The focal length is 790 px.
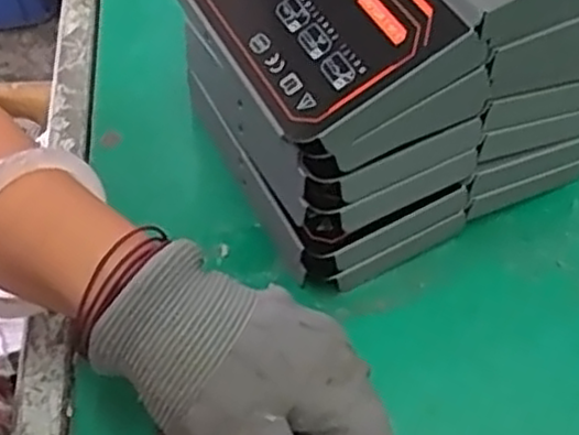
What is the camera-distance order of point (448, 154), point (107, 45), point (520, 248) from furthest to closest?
point (107, 45) > point (520, 248) > point (448, 154)

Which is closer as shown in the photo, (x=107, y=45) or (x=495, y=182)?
(x=495, y=182)

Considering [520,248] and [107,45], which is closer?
[520,248]

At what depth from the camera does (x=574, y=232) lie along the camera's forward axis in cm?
36.6

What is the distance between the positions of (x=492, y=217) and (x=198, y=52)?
16.1 centimetres

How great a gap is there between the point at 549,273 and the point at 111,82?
261 millimetres

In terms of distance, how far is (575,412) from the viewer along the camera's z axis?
0.317 meters

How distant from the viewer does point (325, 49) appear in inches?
10.91

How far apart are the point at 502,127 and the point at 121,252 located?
0.530ft

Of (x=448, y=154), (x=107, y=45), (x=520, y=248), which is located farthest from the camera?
(x=107, y=45)

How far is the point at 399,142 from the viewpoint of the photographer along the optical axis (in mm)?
298

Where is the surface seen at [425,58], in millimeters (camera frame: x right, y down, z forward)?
(46, -54, 264)

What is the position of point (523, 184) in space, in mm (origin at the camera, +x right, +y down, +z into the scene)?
(106, -16, 358)

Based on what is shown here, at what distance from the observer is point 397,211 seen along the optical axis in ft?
1.083

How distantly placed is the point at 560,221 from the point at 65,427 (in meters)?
0.237

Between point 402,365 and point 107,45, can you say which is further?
point 107,45

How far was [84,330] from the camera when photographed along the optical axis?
271 millimetres

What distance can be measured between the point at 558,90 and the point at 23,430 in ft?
0.856

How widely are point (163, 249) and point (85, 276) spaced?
2.9 cm

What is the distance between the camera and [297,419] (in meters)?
0.266

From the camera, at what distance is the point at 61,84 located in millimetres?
451

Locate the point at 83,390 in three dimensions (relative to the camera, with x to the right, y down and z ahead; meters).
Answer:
(-0.087, 0.072, 0.340)

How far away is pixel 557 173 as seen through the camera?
1.201 feet
